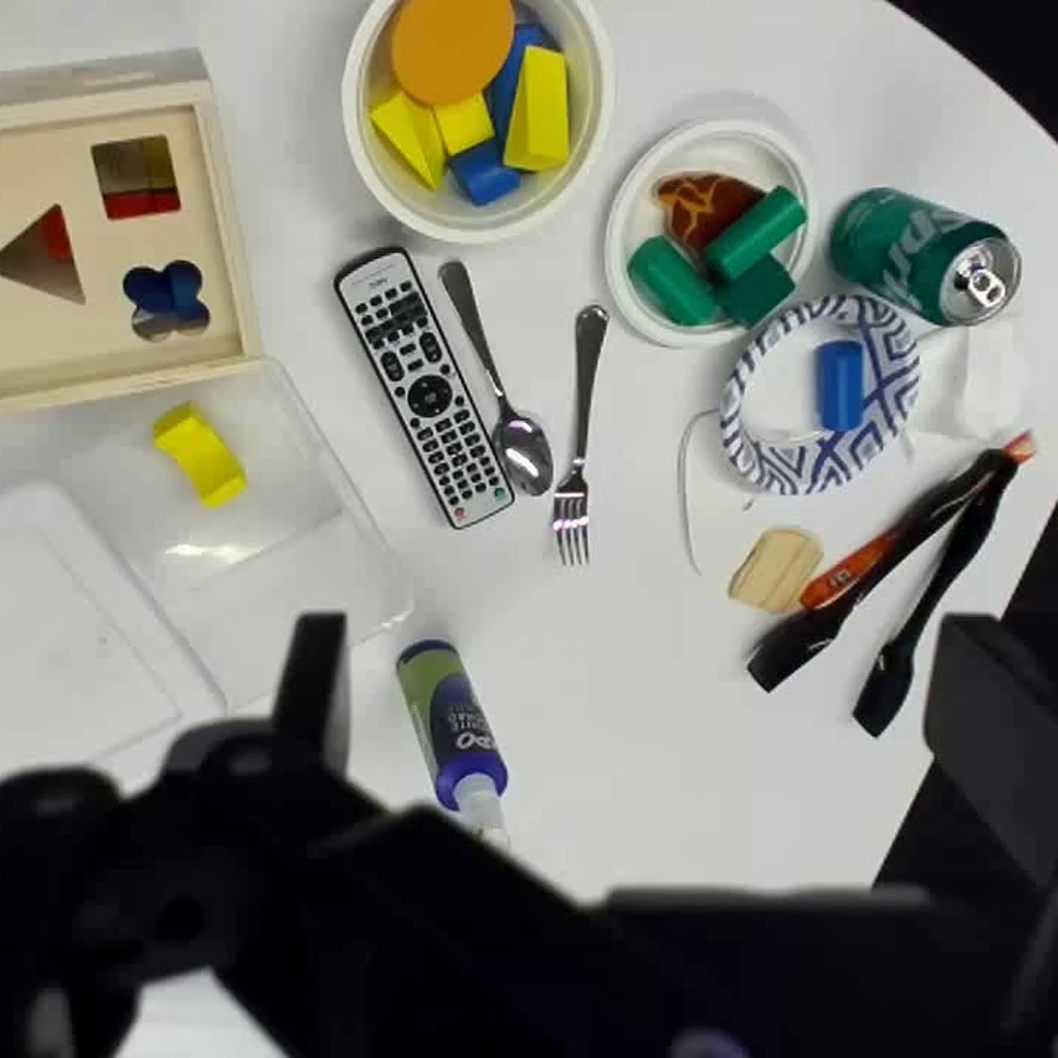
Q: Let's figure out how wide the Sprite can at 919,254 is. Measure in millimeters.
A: 65 millimeters
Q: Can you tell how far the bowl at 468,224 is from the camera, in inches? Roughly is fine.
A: 25 inches
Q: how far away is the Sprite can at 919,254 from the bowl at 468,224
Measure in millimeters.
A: 278 millimeters
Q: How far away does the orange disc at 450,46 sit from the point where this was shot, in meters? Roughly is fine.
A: 0.58 meters
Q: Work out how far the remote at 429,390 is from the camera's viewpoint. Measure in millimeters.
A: 710 millimeters
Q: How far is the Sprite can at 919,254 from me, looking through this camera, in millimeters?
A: 658 millimeters
